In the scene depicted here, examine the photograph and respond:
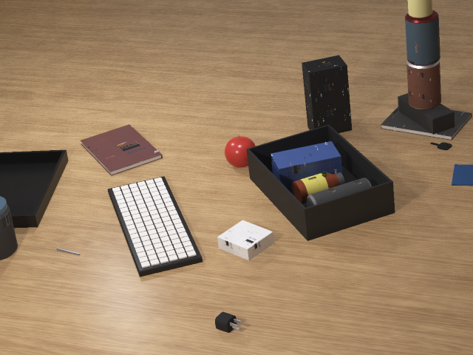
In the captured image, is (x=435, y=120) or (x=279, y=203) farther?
(x=435, y=120)

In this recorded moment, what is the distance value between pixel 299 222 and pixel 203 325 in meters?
0.349

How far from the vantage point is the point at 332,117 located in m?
3.089

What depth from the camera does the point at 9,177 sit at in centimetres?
309.4

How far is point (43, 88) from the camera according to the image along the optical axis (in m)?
3.504

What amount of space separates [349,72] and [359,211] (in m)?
0.723

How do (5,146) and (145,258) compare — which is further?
(5,146)

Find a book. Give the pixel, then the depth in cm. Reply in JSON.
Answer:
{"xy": [120, 149], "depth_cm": 313.8}

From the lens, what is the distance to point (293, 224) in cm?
278.5

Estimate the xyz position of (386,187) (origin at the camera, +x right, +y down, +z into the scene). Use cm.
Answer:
(30.7, 2.0, 274.8)

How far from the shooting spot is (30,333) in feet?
8.383

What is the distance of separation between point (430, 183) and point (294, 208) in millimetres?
324

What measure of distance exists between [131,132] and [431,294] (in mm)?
976

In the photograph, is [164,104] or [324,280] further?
[164,104]

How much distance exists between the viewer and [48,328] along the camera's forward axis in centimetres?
256.1

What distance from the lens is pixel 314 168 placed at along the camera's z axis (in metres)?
2.873

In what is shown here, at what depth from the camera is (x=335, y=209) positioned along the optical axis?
272.2cm

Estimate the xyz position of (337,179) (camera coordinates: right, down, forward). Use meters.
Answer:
(0.214, 0.004, 2.855)
